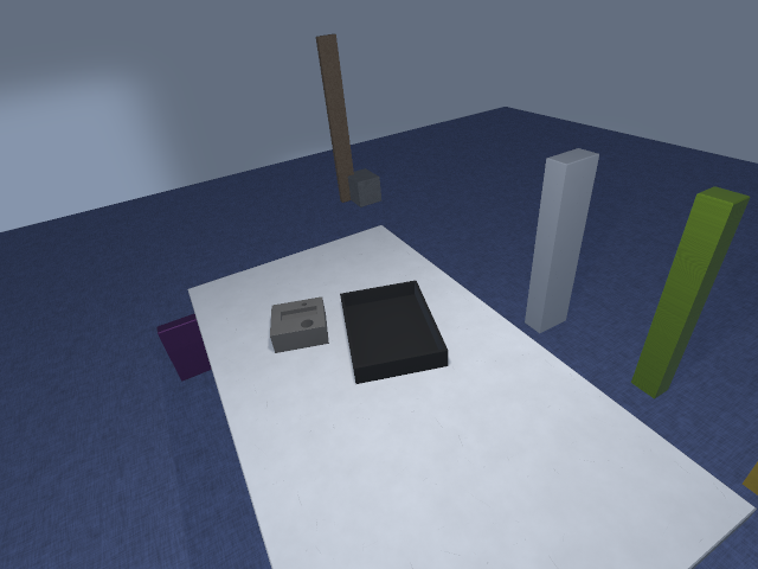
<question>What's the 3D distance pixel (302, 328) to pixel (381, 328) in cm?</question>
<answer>~19.9 centimeters.</answer>
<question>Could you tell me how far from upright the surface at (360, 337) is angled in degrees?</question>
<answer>~90 degrees.</answer>
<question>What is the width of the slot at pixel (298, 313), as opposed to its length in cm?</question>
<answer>~3.6 centimeters.</answer>
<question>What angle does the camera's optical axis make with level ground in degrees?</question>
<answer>~35 degrees.</answer>
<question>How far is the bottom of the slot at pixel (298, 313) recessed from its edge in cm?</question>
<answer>~1.3 centimeters.</answer>
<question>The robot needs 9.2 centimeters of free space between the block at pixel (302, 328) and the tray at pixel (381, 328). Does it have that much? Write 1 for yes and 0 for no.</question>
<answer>0</answer>
